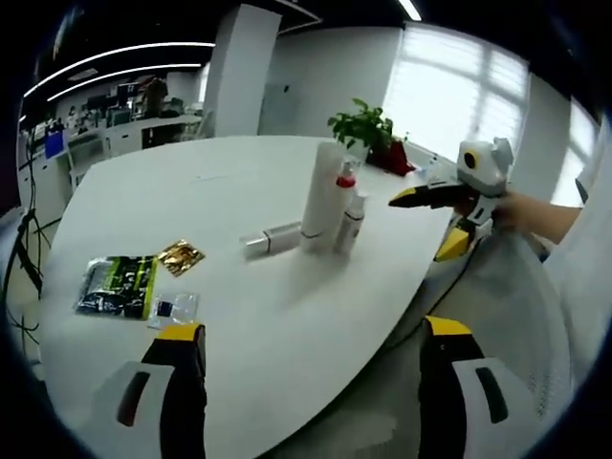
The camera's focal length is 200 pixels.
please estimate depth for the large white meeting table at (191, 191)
Roughly 18 in
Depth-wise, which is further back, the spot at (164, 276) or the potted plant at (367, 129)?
The potted plant at (367, 129)
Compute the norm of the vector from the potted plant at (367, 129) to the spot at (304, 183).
Roughly 22 in
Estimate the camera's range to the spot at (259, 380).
Roughly 7 in
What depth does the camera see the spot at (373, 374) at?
Roughly 8 in
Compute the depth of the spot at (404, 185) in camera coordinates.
Roughly 35 in
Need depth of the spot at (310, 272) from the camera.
Roughly 13 in
